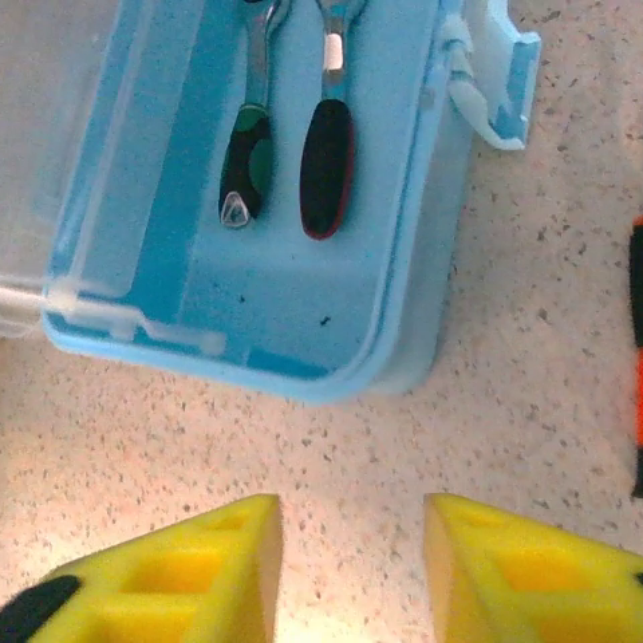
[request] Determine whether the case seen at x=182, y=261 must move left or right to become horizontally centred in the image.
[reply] right
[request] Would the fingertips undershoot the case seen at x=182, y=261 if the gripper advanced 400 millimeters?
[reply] no
